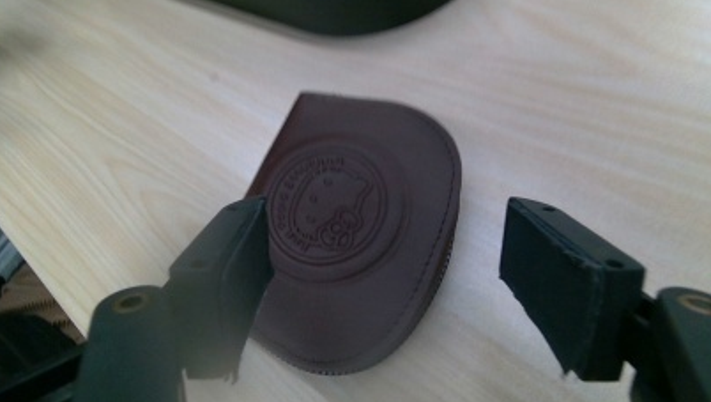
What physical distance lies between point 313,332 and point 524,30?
0.562 ft

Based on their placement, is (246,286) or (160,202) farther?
(160,202)

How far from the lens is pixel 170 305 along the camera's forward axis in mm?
66

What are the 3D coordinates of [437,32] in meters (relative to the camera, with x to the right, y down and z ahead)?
(0.043, -0.089, 0.202)

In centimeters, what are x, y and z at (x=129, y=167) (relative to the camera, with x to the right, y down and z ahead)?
(-13.3, -2.0, 22.4)

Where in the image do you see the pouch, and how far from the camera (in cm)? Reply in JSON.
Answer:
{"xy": [358, 243], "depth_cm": 14.0}

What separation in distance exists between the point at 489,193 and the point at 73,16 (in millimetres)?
357

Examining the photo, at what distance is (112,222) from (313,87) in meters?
0.14

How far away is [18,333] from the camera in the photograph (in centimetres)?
24.4

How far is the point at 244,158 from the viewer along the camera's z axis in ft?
0.67

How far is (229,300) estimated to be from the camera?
72mm

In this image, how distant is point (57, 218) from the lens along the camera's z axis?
0.730 ft

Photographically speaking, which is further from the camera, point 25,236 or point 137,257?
point 25,236

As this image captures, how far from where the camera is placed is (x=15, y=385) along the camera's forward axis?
5.6 centimetres

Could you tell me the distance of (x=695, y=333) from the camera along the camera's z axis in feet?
0.19

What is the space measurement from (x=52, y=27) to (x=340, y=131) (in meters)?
0.31

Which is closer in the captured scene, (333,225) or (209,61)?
(333,225)

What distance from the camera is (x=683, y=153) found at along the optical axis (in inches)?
5.88
